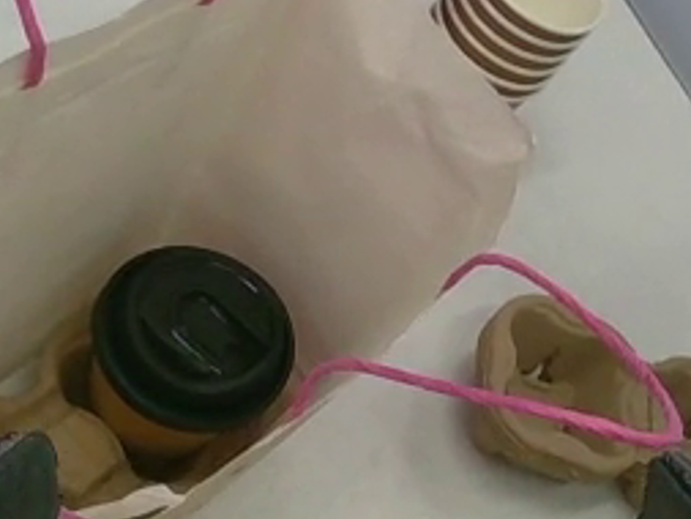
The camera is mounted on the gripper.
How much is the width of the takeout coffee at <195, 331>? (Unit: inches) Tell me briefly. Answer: A gripper closing on the takeout coffee at <195, 331> needs an opening of about 3.6 in.
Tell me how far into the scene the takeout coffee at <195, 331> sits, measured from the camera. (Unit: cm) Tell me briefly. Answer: The estimated depth of the takeout coffee at <195, 331> from the camera is 45.9 cm.
